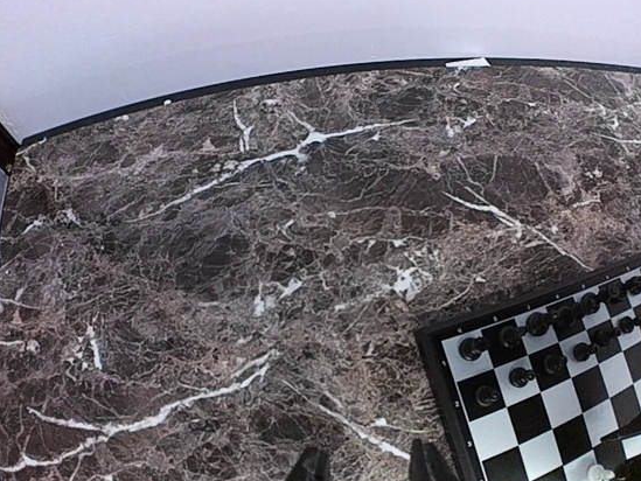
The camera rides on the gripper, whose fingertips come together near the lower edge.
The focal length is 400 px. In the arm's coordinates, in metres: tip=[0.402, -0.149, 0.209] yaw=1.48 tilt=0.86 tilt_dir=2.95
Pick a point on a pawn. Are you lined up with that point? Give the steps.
Pawn: at (520, 376)
Where the gripper would land if lowered vertically: (338, 438)
Error right in the picture ≈ 0.131 m
Error up in the picture ≈ 0.038 m
Picture right, in the arm's axes = (cos(yaw), sin(yaw)) = (cos(1.48), sin(1.48)) = (0.091, 0.996)
Picture up, in the arm's axes = (-sin(yaw), cos(yaw)) = (-0.996, 0.091)
Move = error right × picture right + error up × picture up = 0.131 × (0.091, 0.996) + 0.038 × (-0.996, 0.091) = (-0.026, 0.134) m
Target = tip + move = (0.402, -0.149) + (-0.026, 0.134) = (0.376, -0.015) m
Length of the move = √((-0.026)² + 0.134²) = 0.136 m
Lined up (within 0.02 m)? 0.136 ≥ 0.02, so no
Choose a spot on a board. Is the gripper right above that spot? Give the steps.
Board: at (525, 448)
Where the gripper would land if lowered vertically: (338, 438)
Error right in the picture ≈ 0.138 m
Error up in the picture ≈ -0.018 m
Picture right, in the arm's axes = (cos(yaw), sin(yaw)) = (cos(1.48), sin(1.48)) = (0.091, 0.996)
Picture up, in the arm's axes = (-sin(yaw), cos(yaw)) = (-0.996, 0.091)
Move = error right × picture right + error up × picture up = 0.138 × (0.091, 0.996) + (-0.018) × (-0.996, 0.091) = (0.030, 0.136) m
Target = tip + move = (0.402, -0.149) + (0.030, 0.136) = (0.432, -0.013) m
Length of the move = √(0.030² + 0.136²) = 0.139 m
Lined up (within 0.02 m)? 0.139 ≥ 0.02, so no
